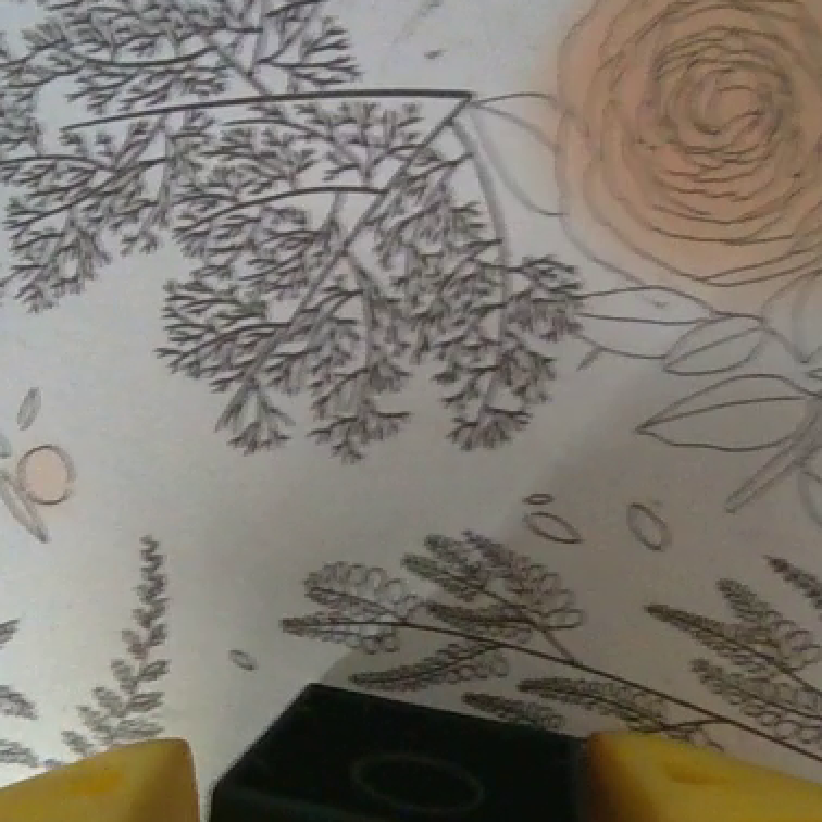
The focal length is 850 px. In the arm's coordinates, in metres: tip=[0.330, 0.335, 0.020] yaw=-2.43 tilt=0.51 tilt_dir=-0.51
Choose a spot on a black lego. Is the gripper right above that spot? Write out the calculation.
Black lego: at (396, 814)
Going straight down, the gripper lands at: (391, 779)
Offset right in the image ≈ 0.005 m
Offset up in the image ≈ 0.005 m, after correcting for the viewing angle (in raw pixels, the point is below the landing spot)
Image right, in the arm's axes = (cos(yaw), sin(yaw)) = (cos(-2.43), sin(-2.43)) = (-0.757, -0.653)
Image up, in the arm's axes = (-sin(yaw), cos(yaw)) = (0.653, -0.757)
Move = offset right × image right + offset up × image up = 0.005 × (-0.757, -0.653) + 0.005 × (0.653, -0.757) = (-0.001, -0.007) m
New position = tip + move = (0.330, 0.335) + (-0.001, -0.007) = (0.329, 0.328) m
Length of the move = √((-0.001)² + (-0.007)²) = 0.007 m
Lined up (within 0.02 m)? 0.007 < 0.02, so yes
